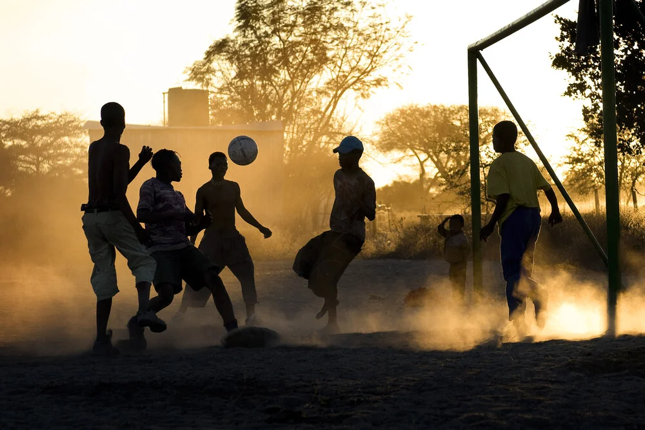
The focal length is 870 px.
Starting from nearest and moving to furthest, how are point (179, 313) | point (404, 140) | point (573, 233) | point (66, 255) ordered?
point (179, 313)
point (573, 233)
point (66, 255)
point (404, 140)

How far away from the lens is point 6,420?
153 inches

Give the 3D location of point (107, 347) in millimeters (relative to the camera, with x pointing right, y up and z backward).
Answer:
(-1481, -915, -5984)

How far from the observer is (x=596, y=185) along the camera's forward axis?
96.1 ft

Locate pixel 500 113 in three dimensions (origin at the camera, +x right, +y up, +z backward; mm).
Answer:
(9729, 5559, -47406)

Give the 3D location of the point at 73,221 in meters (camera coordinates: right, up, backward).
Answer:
(-7.25, -0.19, -25.34)

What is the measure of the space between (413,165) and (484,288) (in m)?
43.2

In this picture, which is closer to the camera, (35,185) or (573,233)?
(573,233)

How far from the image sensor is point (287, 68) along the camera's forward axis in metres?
30.9

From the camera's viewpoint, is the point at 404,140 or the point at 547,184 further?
the point at 404,140

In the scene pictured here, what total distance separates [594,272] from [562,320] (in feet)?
19.0

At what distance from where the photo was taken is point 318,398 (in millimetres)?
4129

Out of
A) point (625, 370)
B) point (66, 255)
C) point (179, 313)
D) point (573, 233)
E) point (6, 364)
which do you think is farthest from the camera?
point (66, 255)

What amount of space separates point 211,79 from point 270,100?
274 cm

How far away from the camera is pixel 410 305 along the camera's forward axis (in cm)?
1012

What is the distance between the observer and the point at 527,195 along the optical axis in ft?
21.1

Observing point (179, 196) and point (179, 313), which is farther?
point (179, 313)

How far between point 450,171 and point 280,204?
7.93m

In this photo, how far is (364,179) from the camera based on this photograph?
714 cm

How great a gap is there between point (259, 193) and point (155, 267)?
67.2 feet

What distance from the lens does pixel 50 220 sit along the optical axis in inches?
973

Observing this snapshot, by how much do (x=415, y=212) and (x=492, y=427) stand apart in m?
46.1

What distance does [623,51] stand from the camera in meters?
15.9
